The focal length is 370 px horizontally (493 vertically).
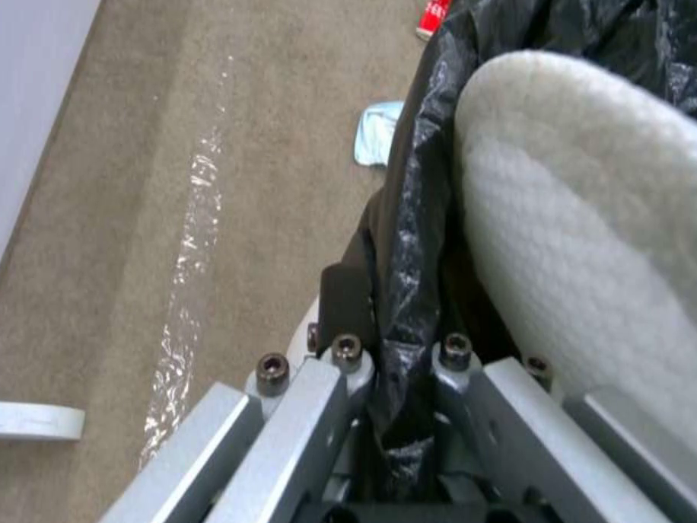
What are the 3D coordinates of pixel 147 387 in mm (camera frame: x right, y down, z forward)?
(-250, 118, 456)

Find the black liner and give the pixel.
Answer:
(412, 237)

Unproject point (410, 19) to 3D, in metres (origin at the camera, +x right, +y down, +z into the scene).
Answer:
(0.129, -0.377, 0.770)

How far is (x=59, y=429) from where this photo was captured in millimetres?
400

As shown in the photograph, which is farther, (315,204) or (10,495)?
(315,204)

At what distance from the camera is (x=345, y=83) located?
0.683 metres

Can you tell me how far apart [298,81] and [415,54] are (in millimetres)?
246

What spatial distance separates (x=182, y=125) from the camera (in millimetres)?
590

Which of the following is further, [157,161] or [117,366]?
[157,161]

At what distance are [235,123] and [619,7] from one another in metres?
0.568

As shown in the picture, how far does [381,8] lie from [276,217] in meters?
0.432

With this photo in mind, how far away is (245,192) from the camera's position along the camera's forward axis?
1.878 ft

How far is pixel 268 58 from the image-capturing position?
669 millimetres

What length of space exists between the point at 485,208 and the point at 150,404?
46.3 cm

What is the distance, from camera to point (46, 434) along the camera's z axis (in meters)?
0.391

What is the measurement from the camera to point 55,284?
0.473m

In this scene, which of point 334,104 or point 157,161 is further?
point 334,104

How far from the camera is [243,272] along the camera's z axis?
20.83 inches
